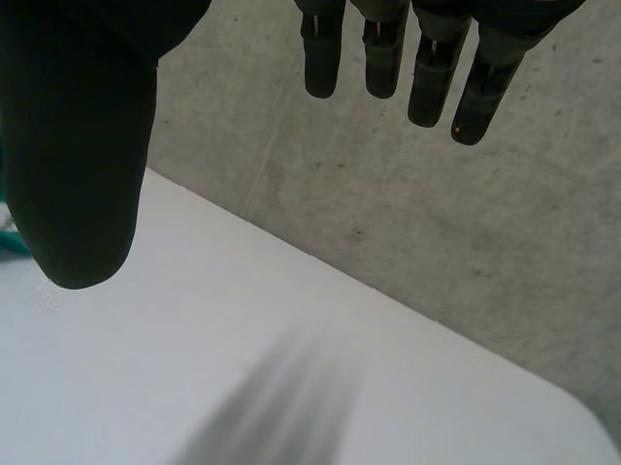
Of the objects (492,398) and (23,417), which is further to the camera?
(492,398)

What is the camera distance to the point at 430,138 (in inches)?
23.37

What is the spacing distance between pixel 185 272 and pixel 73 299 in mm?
134

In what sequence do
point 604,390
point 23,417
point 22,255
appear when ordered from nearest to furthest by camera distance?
point 23,417 → point 22,255 → point 604,390

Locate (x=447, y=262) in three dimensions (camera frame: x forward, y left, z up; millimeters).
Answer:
(624, -230, -54)

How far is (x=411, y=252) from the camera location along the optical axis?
2.095 feet

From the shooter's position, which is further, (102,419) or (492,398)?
(492,398)

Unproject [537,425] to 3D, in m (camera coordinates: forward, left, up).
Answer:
(0.484, -0.294, -0.252)

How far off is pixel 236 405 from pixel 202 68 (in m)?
0.584

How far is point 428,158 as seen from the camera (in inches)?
23.66

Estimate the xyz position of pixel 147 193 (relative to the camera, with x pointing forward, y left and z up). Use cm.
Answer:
(65.3, 27.4, 6.2)

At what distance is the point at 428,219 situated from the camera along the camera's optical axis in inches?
24.39

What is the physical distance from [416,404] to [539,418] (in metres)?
0.208

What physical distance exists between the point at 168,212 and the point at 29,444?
16.05 inches

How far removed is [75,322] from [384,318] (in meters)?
0.410

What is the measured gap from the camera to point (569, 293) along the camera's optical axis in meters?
0.578

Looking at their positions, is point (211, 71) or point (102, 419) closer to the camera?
point (102, 419)

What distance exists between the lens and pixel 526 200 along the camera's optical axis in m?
0.570

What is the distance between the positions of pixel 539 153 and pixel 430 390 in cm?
37.2

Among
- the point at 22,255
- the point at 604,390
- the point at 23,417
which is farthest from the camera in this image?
the point at 604,390

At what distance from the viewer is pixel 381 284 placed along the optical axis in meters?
0.665

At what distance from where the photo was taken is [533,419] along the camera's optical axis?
1.615ft

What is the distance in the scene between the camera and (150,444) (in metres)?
0.268
